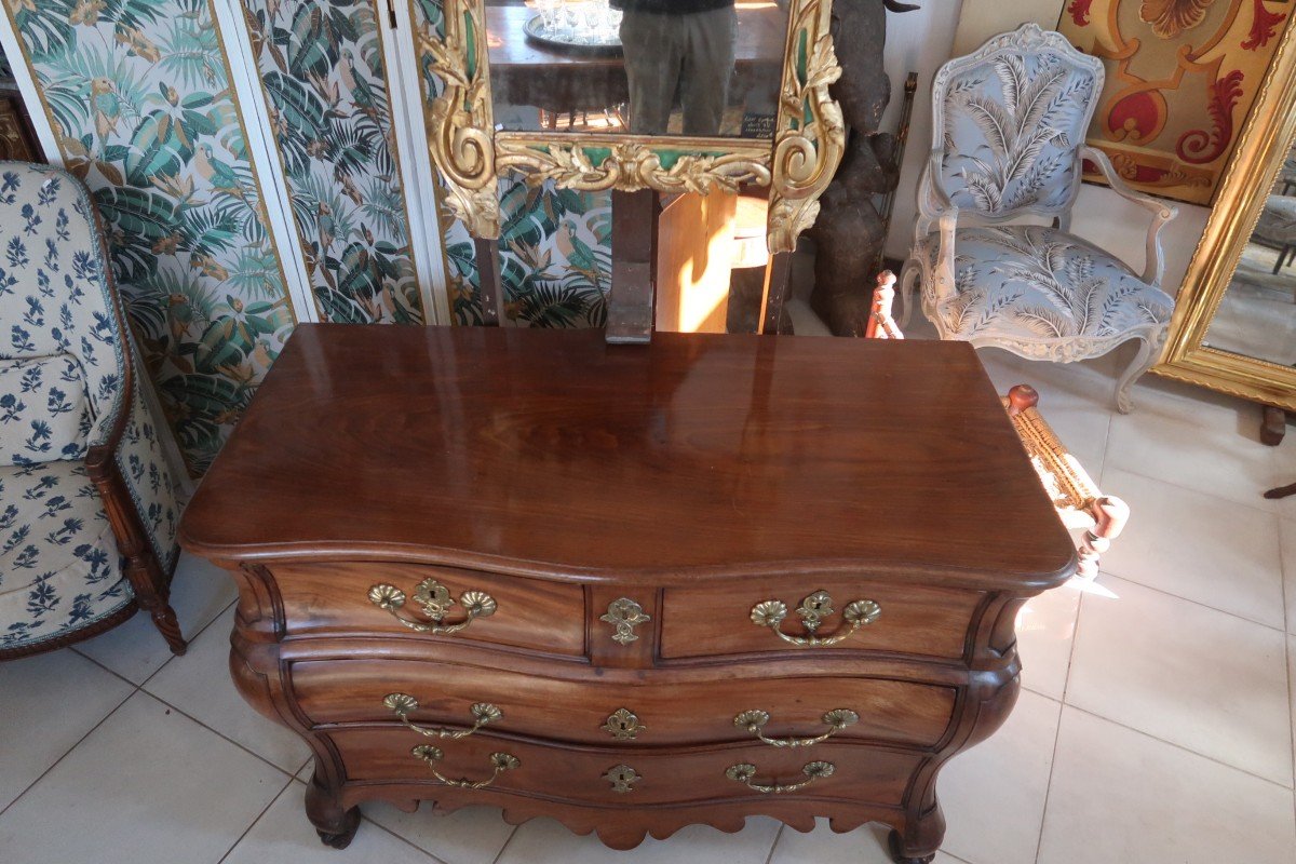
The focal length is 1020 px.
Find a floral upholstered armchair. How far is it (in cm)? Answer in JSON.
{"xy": [1012, 180], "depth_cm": 274.8}
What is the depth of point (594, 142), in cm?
148.7
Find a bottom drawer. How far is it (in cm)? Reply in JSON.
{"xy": [626, 768], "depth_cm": 155.7}
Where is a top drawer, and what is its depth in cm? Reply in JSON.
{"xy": [433, 602], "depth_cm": 137.1}
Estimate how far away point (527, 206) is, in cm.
180.9
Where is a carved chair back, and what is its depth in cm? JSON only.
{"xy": [1013, 125], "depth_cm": 267.7}
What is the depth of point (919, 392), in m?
1.559
